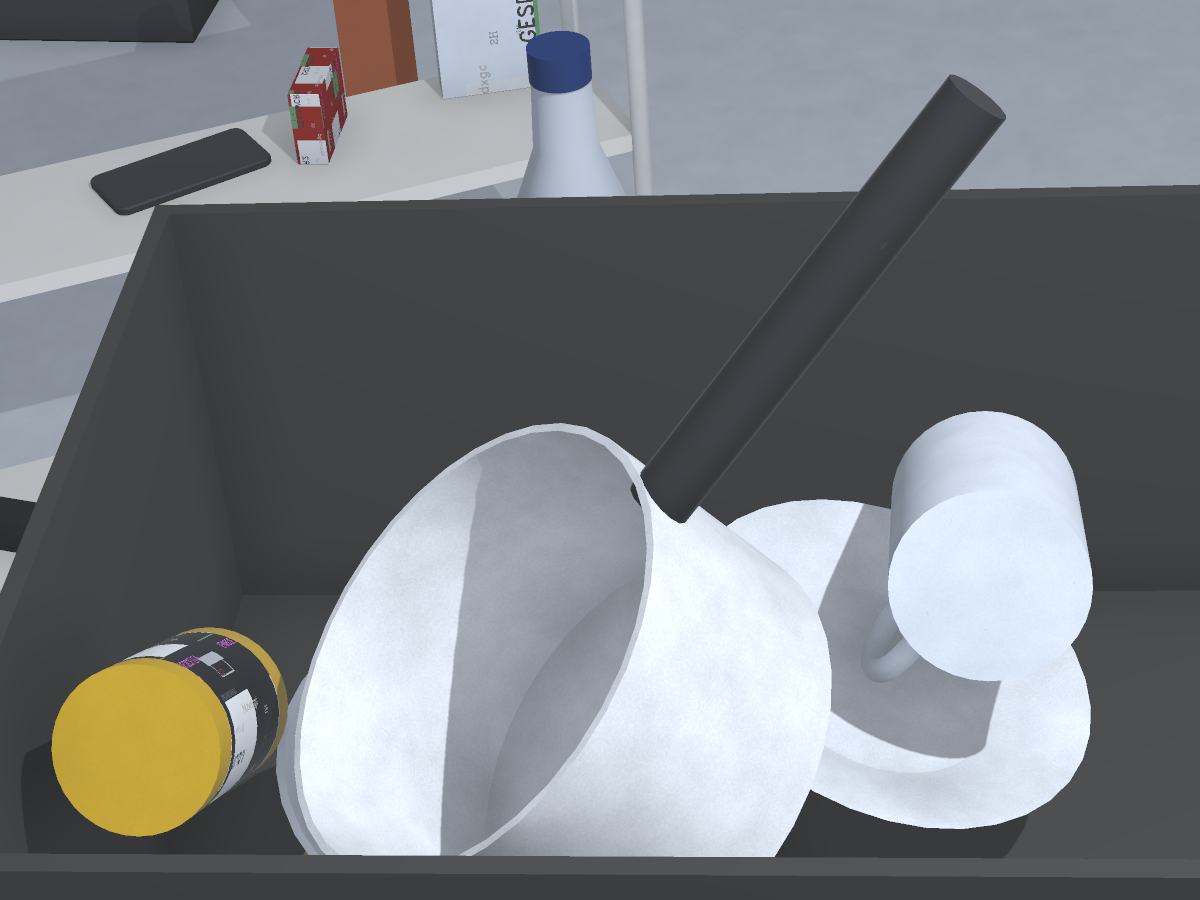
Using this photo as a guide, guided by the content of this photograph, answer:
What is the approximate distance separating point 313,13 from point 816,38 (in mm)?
647

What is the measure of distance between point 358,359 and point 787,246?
0.665ft

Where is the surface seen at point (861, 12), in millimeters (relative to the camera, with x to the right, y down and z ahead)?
(324, -542, 3137)

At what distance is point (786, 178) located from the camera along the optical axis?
9.279 feet

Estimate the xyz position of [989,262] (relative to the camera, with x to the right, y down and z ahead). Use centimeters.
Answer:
(16.8, -8.1, 109.2)

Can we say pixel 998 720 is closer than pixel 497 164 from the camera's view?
Yes

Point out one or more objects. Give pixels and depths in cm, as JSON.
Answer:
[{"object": "pot", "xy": [553, 598], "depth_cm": 96.2}, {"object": "mug", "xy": [982, 553], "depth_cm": 96.7}]

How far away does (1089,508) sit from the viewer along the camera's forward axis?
45.99 inches

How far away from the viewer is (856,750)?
1019 mm

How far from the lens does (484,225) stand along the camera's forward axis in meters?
1.10

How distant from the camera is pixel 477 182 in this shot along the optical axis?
2.24 metres

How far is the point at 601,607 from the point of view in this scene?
96.6 centimetres

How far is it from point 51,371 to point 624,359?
158.5 cm

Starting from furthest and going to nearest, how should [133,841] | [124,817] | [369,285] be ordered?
[369,285] → [133,841] → [124,817]

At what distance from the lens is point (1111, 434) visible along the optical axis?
1.14m

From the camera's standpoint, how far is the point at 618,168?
9.414 feet

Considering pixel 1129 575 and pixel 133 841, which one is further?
pixel 1129 575

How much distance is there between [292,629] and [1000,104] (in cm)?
188.7
